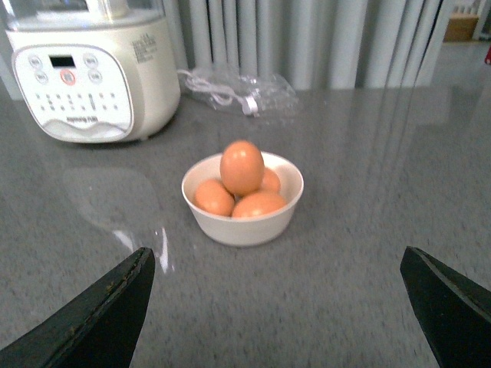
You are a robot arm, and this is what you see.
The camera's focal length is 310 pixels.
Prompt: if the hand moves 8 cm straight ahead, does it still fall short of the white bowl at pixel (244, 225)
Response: yes

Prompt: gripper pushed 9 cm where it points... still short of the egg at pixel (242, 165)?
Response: yes

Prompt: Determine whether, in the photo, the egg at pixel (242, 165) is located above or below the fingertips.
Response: In the photo, the egg at pixel (242, 165) is above the fingertips.

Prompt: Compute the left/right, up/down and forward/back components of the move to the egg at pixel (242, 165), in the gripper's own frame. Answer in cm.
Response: The fingertips will meet the egg at pixel (242, 165) after a gripper-frame move of 1.2 cm to the left, 5.1 cm down and 17.2 cm forward.

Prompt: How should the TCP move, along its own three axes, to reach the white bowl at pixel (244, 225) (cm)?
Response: Measured from the fingertips in gripper coordinates, the white bowl at pixel (244, 225) lies 1.0 cm to the left, 8.9 cm down and 13.5 cm forward.

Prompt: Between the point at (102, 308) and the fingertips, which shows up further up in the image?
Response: The fingertips are further up in the image.

